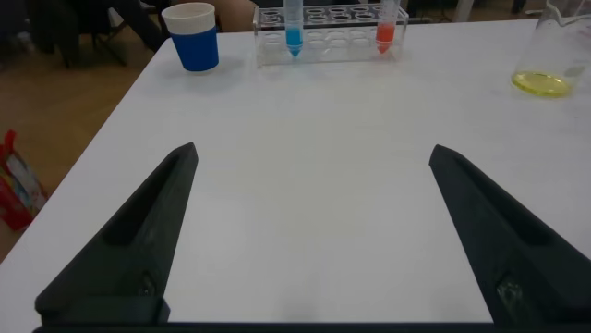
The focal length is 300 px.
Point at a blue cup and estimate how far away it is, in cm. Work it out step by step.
Position in the image: (189, 18)
Edge pixels: (172, 39), (216, 34)
Apparent size = √((216 - 172)² + (39 - 34)²) = 44 px
Physical size ≈ 6.4 cm
Depth = focal length × physical size / apparent size = 300 × 6.4 / 44 = 43.6 cm
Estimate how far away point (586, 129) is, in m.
0.351
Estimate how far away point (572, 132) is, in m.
0.347
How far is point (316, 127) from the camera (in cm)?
36.7
